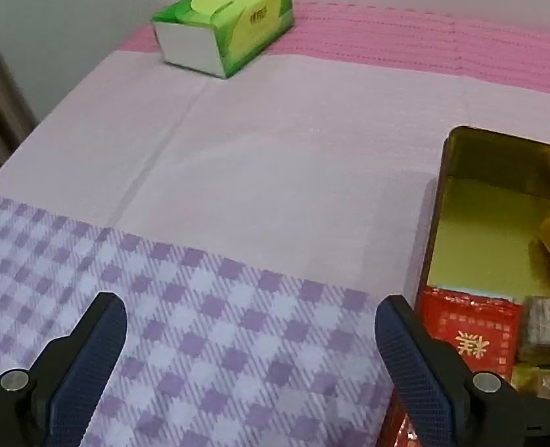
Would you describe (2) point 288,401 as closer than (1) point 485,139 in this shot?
Yes

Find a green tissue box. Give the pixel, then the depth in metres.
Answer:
(224, 20), 0.347 metres

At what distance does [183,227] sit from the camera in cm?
27.5

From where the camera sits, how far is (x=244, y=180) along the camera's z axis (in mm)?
296

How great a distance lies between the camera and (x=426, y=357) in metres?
0.084

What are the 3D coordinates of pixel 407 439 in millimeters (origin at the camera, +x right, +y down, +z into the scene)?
(59, 95, 152)

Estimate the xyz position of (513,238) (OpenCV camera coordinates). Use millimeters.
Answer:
(162, 13, 240)

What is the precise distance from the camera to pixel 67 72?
2.407 feet

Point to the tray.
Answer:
[443, 192]

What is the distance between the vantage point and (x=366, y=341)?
21.5 centimetres

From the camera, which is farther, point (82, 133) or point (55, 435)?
point (82, 133)

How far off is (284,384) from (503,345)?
116 millimetres

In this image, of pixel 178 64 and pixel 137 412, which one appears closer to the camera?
pixel 137 412

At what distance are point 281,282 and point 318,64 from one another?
245 mm

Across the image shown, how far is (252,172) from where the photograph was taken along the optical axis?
30.0cm

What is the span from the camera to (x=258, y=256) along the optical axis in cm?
25.5

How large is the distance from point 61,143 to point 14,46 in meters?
0.617

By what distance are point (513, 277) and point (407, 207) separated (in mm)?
88

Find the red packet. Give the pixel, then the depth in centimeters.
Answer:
(472, 331), 17.9 centimeters

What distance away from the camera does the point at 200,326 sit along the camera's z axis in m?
0.229
